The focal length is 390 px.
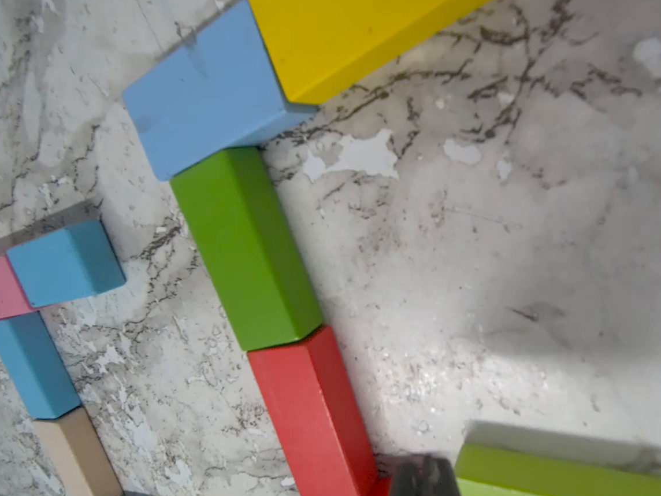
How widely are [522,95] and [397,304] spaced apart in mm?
68

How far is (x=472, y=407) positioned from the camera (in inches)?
4.65

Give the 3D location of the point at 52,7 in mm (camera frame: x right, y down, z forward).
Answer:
(-101, -84, 176)

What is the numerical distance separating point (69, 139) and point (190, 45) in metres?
0.100

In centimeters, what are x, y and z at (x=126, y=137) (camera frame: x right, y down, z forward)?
(-7.7, -4.0, 17.5)

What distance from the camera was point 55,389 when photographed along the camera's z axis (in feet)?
0.838

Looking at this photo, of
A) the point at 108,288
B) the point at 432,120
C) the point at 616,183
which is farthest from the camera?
the point at 108,288

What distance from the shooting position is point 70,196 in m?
0.207

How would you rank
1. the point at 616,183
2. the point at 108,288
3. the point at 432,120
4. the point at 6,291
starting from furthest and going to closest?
the point at 6,291
the point at 108,288
the point at 432,120
the point at 616,183

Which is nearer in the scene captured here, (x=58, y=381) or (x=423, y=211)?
(x=423, y=211)

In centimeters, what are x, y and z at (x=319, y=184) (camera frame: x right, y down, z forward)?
(-0.2, -1.9, 12.9)

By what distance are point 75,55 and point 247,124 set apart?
0.100m

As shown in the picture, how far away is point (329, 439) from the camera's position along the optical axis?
0.447 ft

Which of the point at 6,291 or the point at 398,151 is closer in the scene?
the point at 398,151

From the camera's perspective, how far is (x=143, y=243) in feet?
0.617

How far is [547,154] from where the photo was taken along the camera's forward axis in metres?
0.089

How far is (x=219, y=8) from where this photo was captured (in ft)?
0.438

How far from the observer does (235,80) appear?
118 millimetres

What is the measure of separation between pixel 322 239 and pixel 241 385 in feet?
0.270

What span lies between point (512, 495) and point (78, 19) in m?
0.215

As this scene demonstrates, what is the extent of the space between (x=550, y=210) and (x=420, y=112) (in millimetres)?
42

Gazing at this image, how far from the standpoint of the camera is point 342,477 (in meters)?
0.138

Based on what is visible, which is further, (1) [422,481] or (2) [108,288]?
(2) [108,288]
